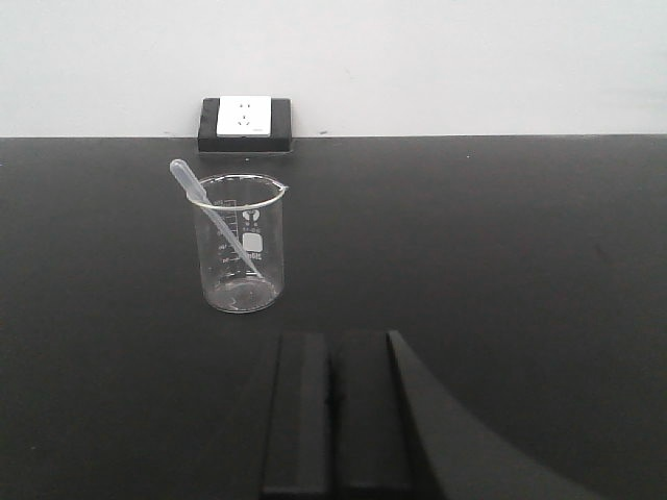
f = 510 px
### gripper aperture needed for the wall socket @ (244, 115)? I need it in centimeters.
8.5 centimeters

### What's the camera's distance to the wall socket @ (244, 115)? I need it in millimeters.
852 millimeters

